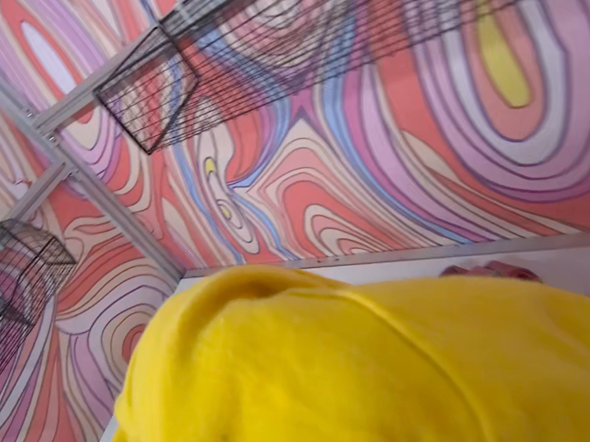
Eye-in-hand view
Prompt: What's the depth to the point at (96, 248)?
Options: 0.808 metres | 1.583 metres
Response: 0.808 metres

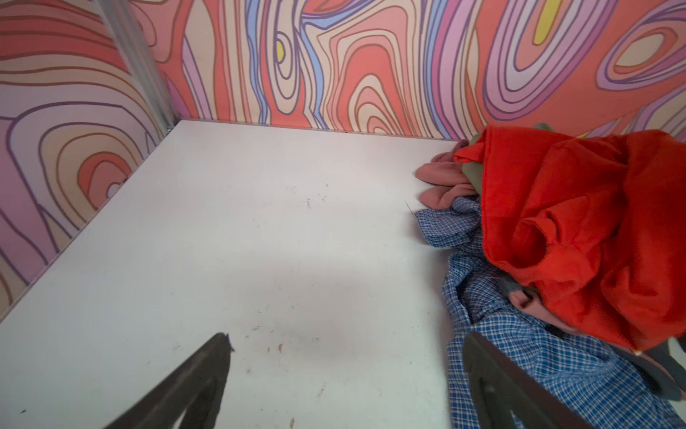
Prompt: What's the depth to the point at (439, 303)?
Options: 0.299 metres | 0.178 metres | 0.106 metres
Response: 0.299 metres

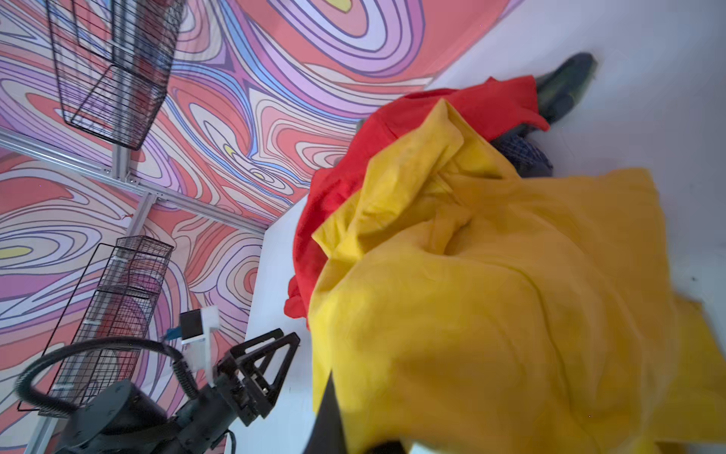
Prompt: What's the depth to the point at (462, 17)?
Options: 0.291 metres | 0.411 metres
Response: 0.411 metres

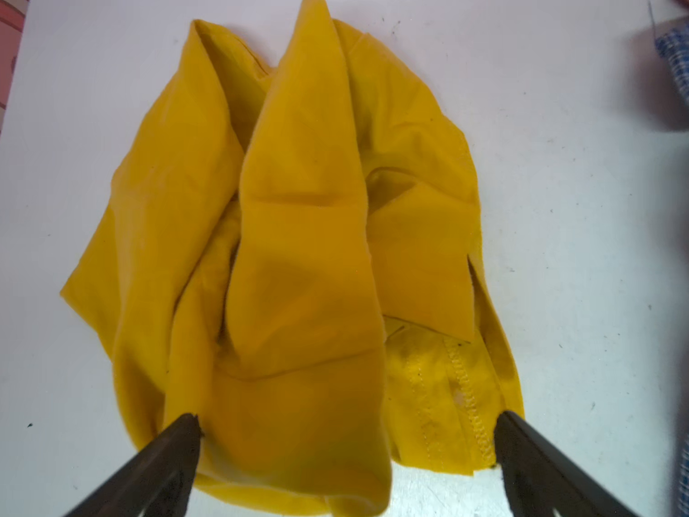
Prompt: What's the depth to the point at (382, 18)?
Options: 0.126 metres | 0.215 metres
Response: 0.215 metres

